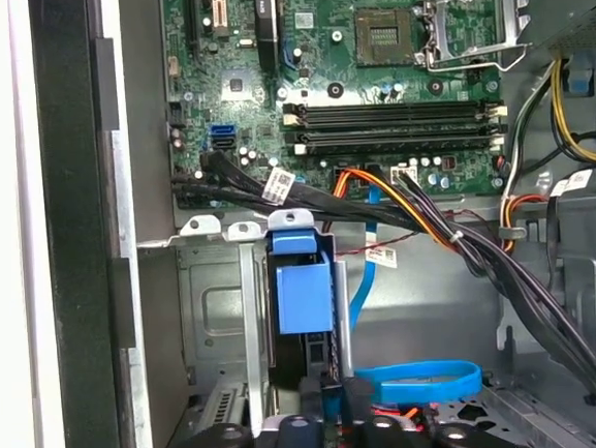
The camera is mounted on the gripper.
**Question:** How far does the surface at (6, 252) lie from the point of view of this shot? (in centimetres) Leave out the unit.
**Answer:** 31.0

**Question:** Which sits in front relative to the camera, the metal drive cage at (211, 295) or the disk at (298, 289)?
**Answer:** disk

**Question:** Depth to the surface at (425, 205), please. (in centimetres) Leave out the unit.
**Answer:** 25.5

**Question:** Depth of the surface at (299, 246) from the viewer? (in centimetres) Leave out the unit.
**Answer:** 15.6

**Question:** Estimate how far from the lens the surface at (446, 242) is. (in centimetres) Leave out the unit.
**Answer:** 25.0

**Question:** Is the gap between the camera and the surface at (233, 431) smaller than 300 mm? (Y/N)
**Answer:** Y.

